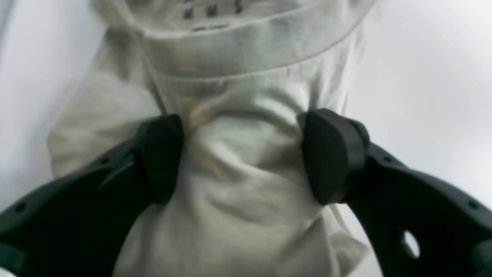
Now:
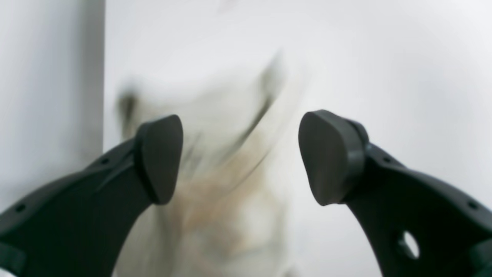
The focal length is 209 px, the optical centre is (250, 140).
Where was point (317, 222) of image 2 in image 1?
hidden
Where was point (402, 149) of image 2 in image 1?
[464, 96]
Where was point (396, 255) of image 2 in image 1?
on the gripper
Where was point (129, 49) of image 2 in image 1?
out of view
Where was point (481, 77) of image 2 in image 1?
out of view
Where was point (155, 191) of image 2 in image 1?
on the gripper
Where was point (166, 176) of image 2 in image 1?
on the gripper
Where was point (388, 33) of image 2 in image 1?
out of view
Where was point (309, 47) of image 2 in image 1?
out of view
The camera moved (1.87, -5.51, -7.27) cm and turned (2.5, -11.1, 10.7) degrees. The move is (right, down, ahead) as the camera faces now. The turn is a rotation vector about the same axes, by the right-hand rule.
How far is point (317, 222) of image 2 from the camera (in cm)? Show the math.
Match in image 1: hidden, so can't triangulate
Depth ≈ 18.5 cm
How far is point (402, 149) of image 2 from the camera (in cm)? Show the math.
Match in image 1: (464, 96)
Lens distortion: small
With the camera's turn undone = (464, 96) rotated by (-2.5, 11.1, -10.7) degrees = (548, 42)
Parallax in x = 548 - 402 = 146 px
Pixels from centre = 548 - 250 = 298 px
Depth = (focal length · move right - pixels from centre · move ahead) / parallax = (209 · 1.87 - 298 · (-7.27)) / 146 = (390.83 - (-2166.46)) / 146 = 2557.29 / 146 = 17.5 cm
